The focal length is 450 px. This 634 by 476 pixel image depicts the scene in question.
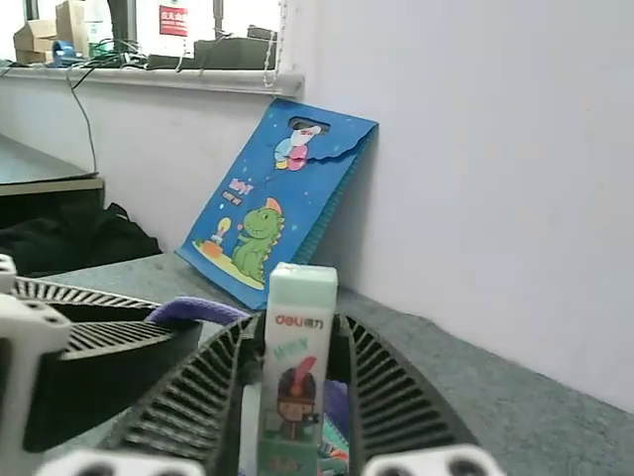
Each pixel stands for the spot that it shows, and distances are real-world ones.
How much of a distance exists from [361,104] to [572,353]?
0.36 meters

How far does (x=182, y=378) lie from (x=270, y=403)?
3.2 centimetres

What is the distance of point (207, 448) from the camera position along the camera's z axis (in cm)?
7.7

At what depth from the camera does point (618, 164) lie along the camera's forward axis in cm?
37.8

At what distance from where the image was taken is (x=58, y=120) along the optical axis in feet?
4.63

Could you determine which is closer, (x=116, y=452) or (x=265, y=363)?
(x=116, y=452)

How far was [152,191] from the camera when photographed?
102.3 cm

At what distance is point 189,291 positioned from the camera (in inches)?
22.29

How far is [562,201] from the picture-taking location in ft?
1.35

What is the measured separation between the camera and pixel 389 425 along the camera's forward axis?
0.08 metres

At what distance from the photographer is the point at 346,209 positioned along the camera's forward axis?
23.55 inches

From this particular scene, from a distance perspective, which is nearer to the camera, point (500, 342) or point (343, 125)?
point (500, 342)

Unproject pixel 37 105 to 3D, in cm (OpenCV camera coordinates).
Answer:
(-100.0, -46.0, 154.6)

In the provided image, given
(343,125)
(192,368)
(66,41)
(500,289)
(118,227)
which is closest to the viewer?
(192,368)

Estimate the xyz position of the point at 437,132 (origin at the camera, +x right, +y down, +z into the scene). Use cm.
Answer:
(12.2, -11.7, 49.1)

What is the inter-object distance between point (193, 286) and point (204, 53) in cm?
45.1

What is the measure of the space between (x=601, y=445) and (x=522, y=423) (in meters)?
0.06

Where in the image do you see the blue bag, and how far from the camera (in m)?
[268,218], 0.566 m
